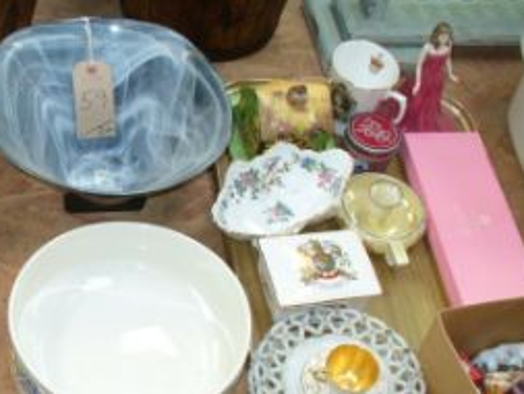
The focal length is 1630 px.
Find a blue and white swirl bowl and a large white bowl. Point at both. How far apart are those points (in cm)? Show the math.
Blue and white swirl bowl: pixel (143, 106), depth: about 197.0 cm
Large white bowl: pixel (127, 334), depth: about 183.1 cm
Difference across the image: about 27.3 cm
Depth difference = 197.0 - 183.1 = 13.9 cm
Straight-line distance = sqrt(difference across the image^2 + depth difference^2) = sqrt(27.3^2 + 13.9^2) = 30.6 cm
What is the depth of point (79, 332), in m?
1.827
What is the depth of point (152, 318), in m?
1.841
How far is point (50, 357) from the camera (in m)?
1.806
